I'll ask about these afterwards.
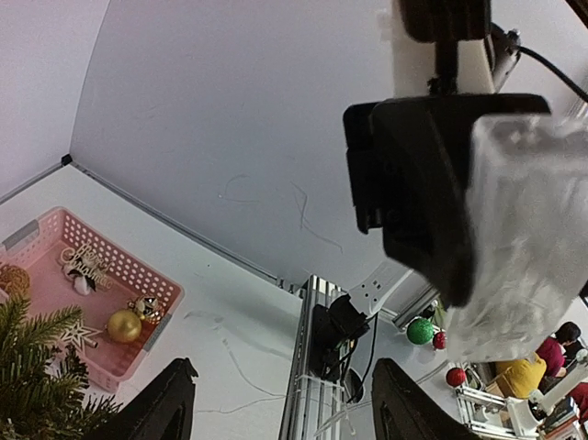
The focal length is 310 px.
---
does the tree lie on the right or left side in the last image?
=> left
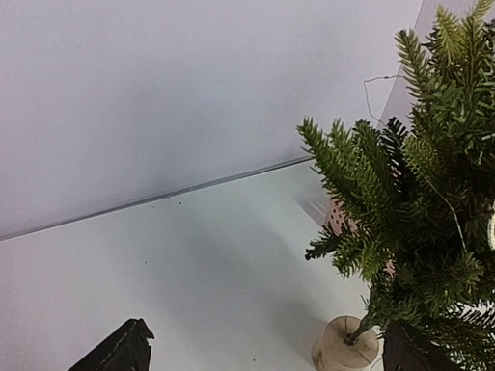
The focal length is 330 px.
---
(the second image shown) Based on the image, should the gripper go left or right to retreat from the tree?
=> left
